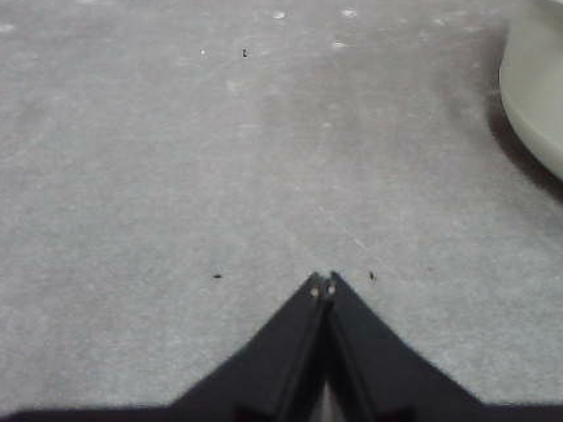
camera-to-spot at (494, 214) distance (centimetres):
31
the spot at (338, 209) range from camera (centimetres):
32
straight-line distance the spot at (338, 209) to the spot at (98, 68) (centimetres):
25
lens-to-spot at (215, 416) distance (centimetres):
6
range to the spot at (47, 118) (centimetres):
41
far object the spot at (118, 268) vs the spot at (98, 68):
spot at (98, 68)
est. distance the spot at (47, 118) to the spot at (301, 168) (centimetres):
18
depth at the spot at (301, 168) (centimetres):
35
